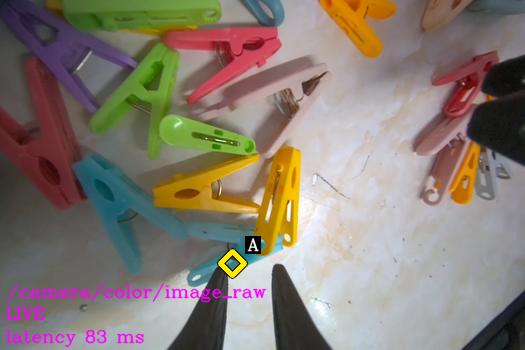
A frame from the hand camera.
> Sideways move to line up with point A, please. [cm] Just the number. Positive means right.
-0.8
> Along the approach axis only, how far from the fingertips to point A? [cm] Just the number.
1.6
